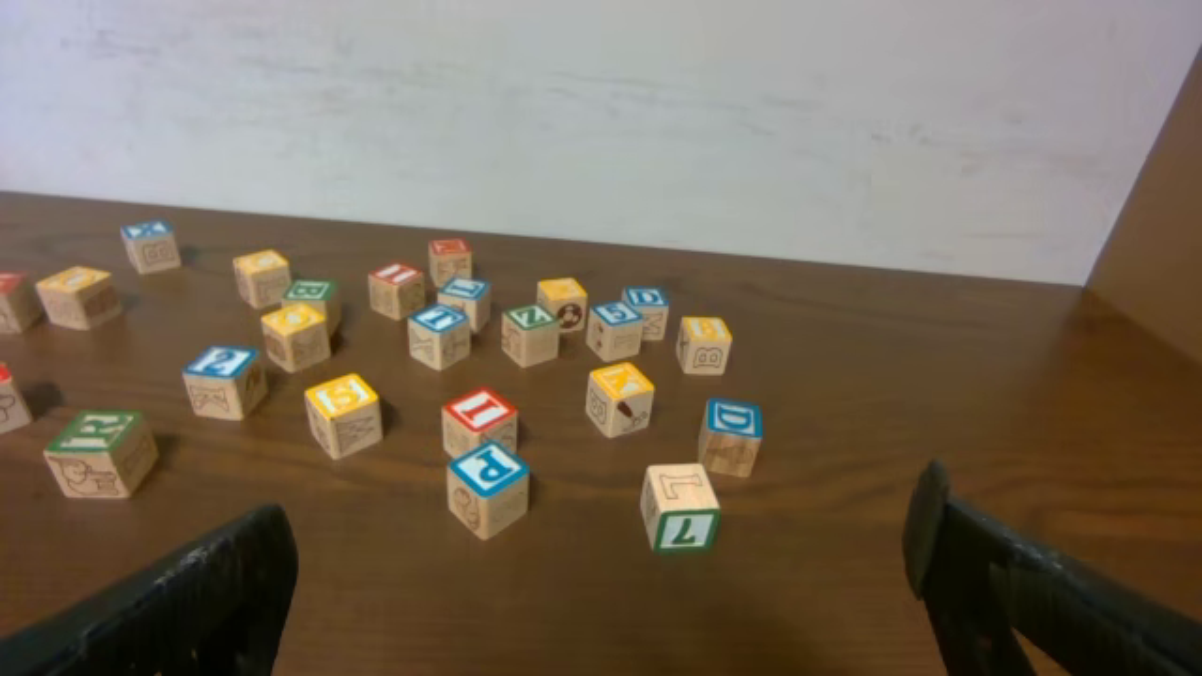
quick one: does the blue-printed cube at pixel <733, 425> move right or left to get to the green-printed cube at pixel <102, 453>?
left
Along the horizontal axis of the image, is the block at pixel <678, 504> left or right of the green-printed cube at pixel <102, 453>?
right
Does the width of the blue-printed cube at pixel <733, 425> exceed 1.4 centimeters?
yes
